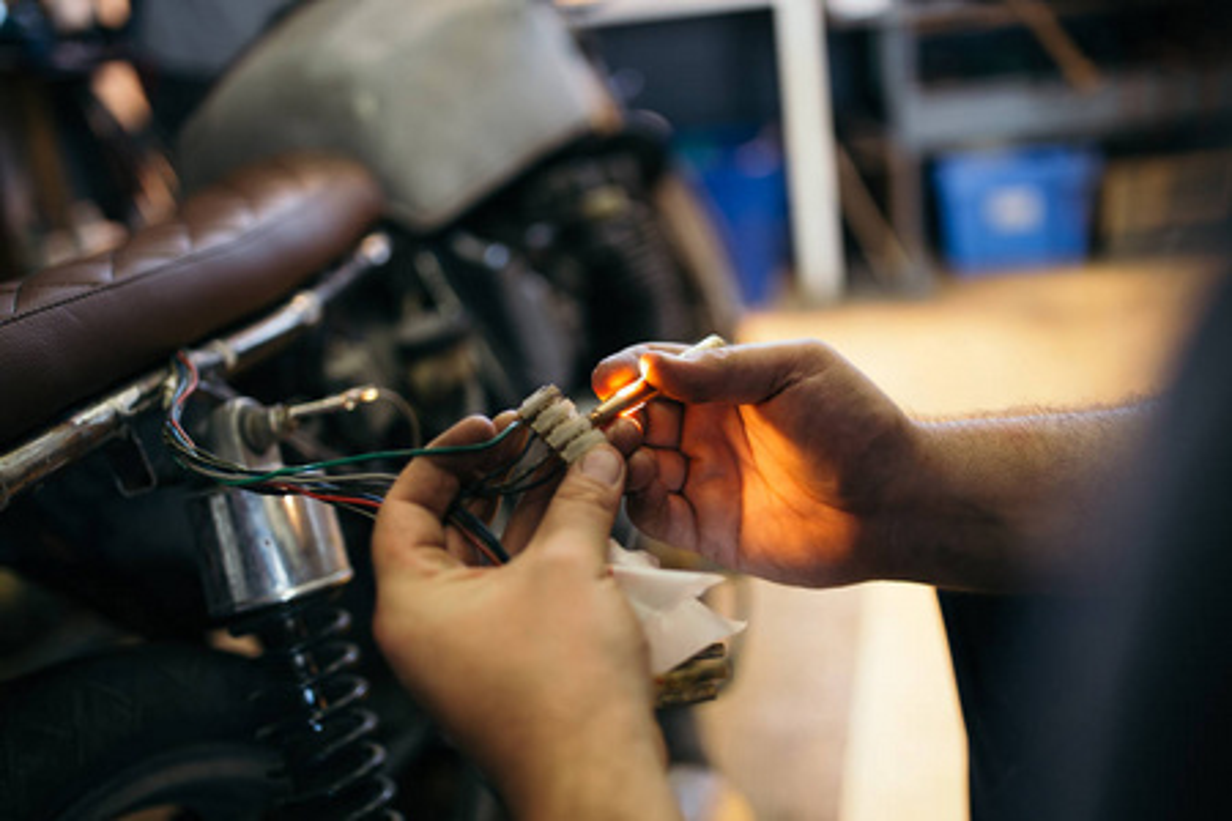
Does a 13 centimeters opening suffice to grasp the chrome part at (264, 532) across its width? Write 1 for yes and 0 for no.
1
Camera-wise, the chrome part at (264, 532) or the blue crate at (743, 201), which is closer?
Pretty sure it's the chrome part.
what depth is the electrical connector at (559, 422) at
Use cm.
Approximately 54.8 centimeters.
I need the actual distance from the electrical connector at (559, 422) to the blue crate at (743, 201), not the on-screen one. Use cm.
Around 199.4 centimeters, point to point.
